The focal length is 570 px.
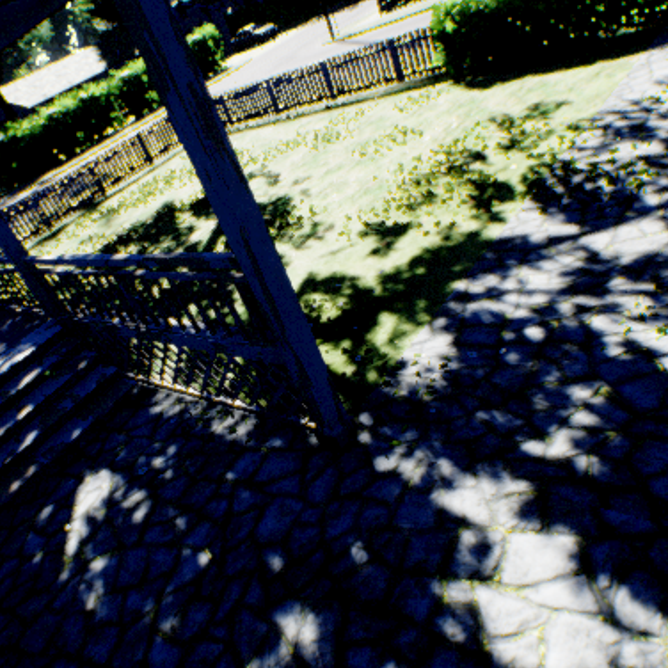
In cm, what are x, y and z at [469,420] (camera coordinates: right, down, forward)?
(120, 79, 530)

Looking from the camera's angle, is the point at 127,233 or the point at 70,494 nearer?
the point at 70,494

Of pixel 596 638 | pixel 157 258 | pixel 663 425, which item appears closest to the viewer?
pixel 596 638

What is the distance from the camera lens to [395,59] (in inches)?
661

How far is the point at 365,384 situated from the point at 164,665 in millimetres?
3315

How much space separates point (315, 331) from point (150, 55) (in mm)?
4250

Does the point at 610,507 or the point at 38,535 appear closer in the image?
the point at 610,507

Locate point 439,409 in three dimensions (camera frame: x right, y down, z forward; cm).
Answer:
(97, 73, 554)

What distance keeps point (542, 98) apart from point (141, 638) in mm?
11715

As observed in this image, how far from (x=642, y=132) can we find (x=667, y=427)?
605 cm

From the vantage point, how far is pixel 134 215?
53.8ft

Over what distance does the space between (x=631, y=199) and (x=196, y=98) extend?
5833 millimetres

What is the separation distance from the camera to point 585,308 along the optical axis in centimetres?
611

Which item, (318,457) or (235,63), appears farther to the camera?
(235,63)

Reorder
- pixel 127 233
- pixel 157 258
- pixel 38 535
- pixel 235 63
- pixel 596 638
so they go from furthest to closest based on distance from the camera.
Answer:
pixel 235 63 > pixel 127 233 > pixel 38 535 > pixel 157 258 > pixel 596 638

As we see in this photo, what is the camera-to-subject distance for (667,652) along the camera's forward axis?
335 cm

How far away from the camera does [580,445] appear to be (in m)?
4.71

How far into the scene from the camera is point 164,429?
676 centimetres

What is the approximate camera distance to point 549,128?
1047cm

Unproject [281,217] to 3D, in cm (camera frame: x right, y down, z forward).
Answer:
(-112, -234, 1158)

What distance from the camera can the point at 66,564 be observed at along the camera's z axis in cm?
535

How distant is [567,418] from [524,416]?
0.33 m

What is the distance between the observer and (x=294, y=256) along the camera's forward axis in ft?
32.1
